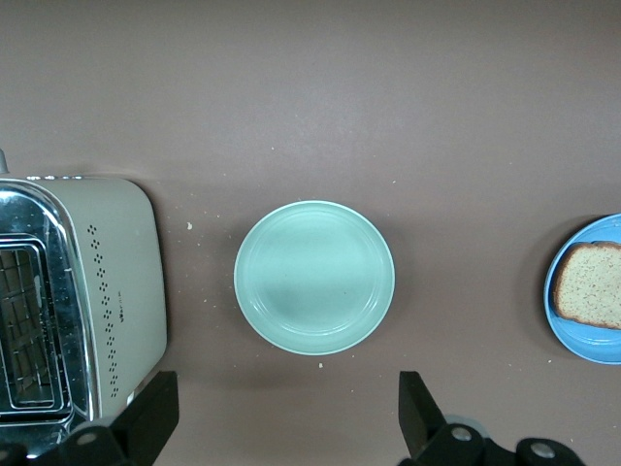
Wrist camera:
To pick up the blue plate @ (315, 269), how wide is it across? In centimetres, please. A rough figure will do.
Roughly 20cm.
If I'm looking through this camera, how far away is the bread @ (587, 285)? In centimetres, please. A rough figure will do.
Roughly 47cm.
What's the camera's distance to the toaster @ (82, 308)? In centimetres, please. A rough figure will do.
Roughly 31cm.
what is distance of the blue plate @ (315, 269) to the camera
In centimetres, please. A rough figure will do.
Roughly 48cm.
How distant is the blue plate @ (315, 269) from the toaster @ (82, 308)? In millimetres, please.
Roughly 260mm.
